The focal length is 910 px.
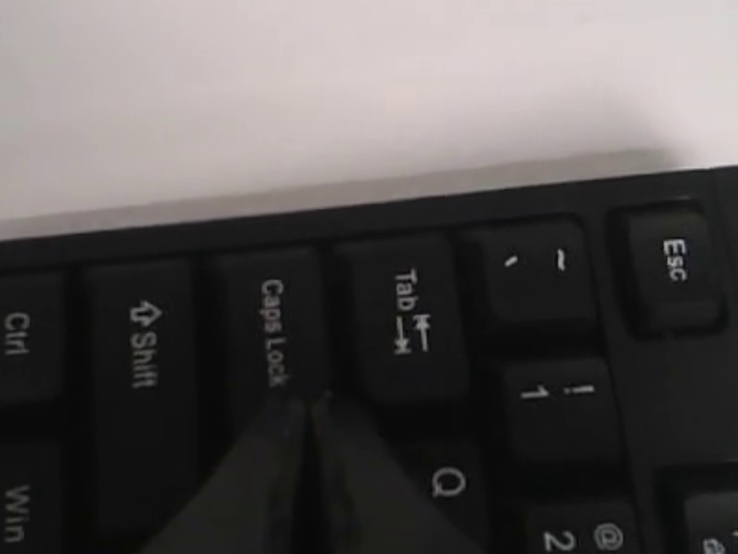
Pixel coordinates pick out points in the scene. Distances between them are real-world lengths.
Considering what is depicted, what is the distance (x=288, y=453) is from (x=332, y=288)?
3.6cm

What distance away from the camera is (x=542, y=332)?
128 mm

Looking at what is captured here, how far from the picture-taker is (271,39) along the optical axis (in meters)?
0.158

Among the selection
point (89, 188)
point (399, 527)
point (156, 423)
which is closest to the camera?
point (399, 527)

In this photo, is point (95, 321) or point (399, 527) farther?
point (95, 321)

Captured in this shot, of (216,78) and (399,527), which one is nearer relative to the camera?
(399,527)

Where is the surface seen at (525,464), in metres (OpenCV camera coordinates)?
(0.020, 0.025, 0.124)

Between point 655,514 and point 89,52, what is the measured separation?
0.378ft

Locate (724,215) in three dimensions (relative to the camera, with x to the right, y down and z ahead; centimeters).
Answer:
(5.0, -0.9, 13.5)

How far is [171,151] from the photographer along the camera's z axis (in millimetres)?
152

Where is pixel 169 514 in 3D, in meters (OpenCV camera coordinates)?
(-0.026, 0.032, 0.121)

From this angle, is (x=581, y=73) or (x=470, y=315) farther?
(x=581, y=73)

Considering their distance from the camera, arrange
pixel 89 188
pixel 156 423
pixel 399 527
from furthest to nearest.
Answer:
pixel 89 188 → pixel 156 423 → pixel 399 527

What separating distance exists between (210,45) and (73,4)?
0.026 meters

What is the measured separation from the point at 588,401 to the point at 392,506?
0.048 metres

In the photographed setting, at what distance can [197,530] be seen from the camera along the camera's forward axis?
82mm

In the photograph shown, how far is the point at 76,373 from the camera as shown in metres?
0.126

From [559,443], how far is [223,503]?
0.053 m

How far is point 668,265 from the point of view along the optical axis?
0.130 metres

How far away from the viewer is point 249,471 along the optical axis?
9.4cm

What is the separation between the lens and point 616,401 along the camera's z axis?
0.417ft

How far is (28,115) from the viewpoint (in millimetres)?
152

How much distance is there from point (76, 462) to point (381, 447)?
4.7 cm
